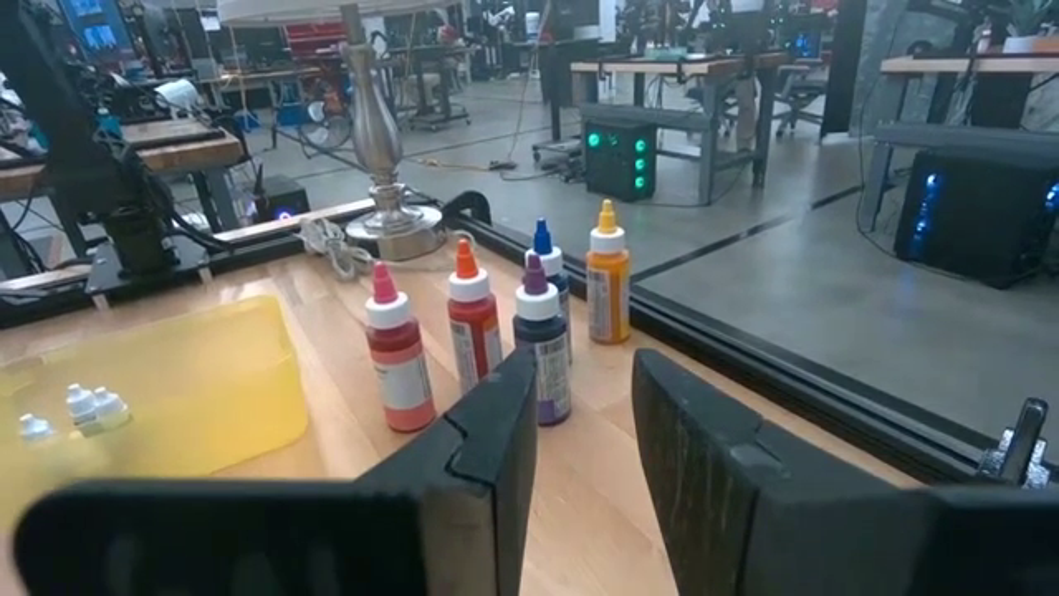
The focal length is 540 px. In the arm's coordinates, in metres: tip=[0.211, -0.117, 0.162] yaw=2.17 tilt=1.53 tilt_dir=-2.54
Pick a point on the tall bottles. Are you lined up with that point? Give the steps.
Tall bottles: at (472, 328)
Where the gripper would land if it went straight down: below the image
Offset right in the image: about -0.056 m
Offset up in the image: about 0.239 m
Image right, in the arm's axes = (cos(yaw), sin(yaw)) = (cos(2.17), sin(2.17)) = (-0.564, 0.826)
Image up, in the arm's axes = (-sin(yaw), cos(yaw)) = (-0.826, -0.564)
Move = offset right * image right + offset up * image up = -0.056 * (-0.564, 0.826) + 0.239 * (-0.826, -0.564) = (-0.166, -0.181) m
New position = tip + move = (0.211, -0.117) + (-0.166, -0.181) = (0.045, -0.298) m
Distance to move = sqrt((-0.166)^2 + (-0.181)^2) = 0.246 m
Lined up (within 0.02 m)? 0.246 >= 0.02, so no
